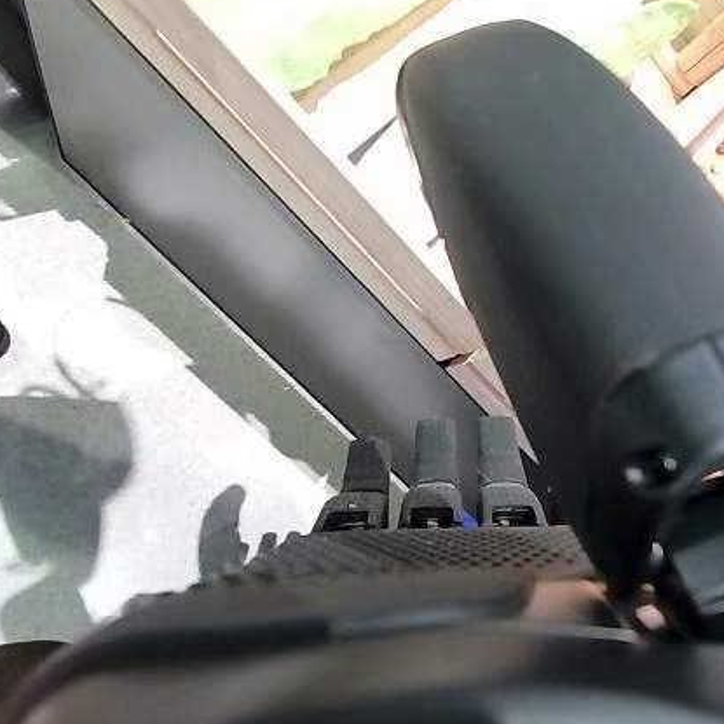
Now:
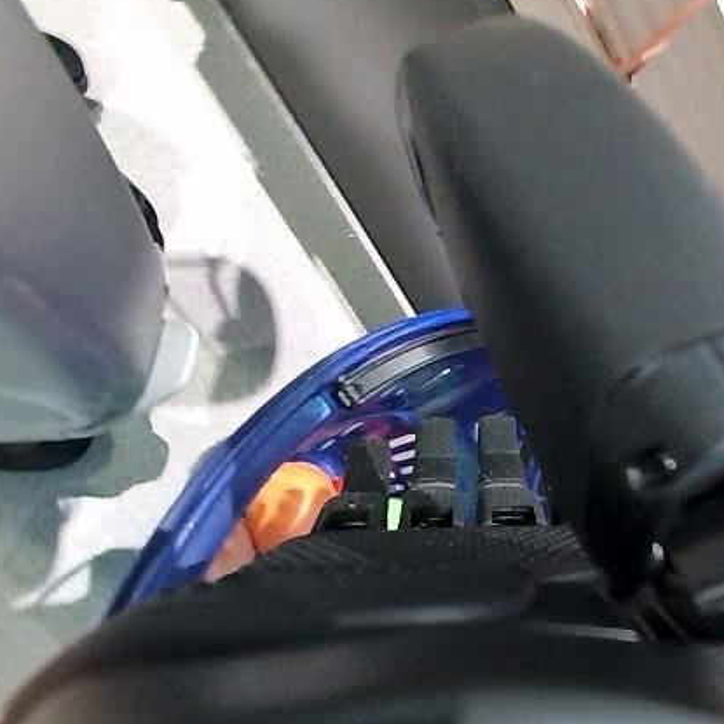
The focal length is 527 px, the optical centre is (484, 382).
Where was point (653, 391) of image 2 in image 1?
on the gripper
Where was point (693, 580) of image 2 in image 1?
on the gripper
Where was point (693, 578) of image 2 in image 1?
on the gripper
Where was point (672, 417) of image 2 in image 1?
on the gripper
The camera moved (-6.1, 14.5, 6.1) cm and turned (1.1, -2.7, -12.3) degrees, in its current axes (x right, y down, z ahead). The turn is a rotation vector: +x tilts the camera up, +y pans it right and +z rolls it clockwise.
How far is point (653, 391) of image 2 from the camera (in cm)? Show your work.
Same point in image 1: it moves with the camera, so can't triangulate
Estimated depth ≈ 5.3 cm
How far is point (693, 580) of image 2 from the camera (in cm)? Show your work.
Same point in image 1: it moves with the camera, so can't triangulate
Estimated depth ≈ 5.6 cm
